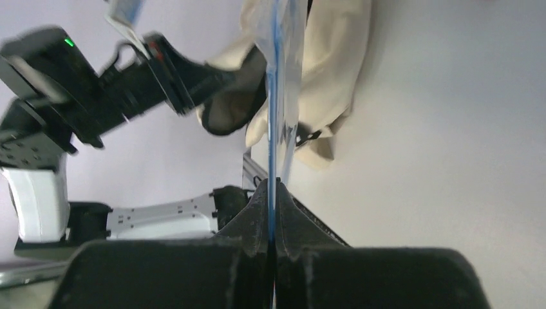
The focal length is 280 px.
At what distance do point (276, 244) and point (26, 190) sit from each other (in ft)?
1.416

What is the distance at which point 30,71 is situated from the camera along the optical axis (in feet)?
0.849

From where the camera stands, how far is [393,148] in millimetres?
317

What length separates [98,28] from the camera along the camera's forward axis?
2.177 feet

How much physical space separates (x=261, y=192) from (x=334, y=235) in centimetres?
34.5

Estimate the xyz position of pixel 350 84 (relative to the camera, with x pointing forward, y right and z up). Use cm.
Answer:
(32.8, 8.9, 8.4)

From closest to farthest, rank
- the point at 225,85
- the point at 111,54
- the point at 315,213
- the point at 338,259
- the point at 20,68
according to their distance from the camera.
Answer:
the point at 338,259 → the point at 20,68 → the point at 225,85 → the point at 315,213 → the point at 111,54

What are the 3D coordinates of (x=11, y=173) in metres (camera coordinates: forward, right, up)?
(0.333, -0.320, -0.023)

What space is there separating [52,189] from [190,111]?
8.40 inches

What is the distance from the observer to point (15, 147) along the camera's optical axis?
30.7 centimetres

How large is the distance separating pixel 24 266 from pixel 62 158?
0.572m

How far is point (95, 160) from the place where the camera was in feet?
2.440

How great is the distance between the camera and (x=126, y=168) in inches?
30.62

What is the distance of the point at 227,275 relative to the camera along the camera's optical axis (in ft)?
0.104

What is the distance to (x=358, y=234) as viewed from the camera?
1.248 ft

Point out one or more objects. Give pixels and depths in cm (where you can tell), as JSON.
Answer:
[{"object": "folder", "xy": [273, 129]}, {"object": "bag", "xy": [328, 71], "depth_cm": 33.4}]

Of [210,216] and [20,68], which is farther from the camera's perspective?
[210,216]

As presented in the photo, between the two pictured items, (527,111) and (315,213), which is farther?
(315,213)
